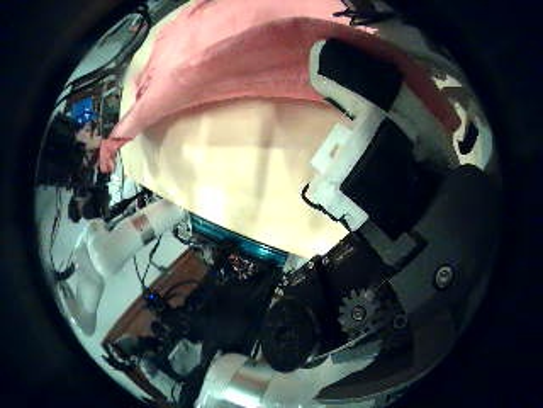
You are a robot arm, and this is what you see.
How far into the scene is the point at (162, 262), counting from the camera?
About 120.9 cm.
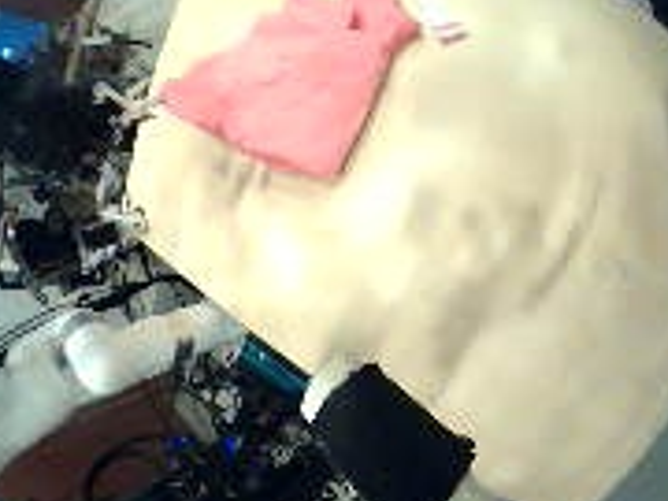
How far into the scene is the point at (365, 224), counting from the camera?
About 38.4 cm.
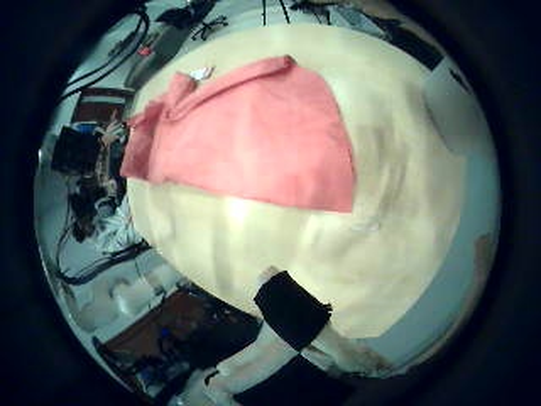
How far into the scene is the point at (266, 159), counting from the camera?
About 19.5 cm.
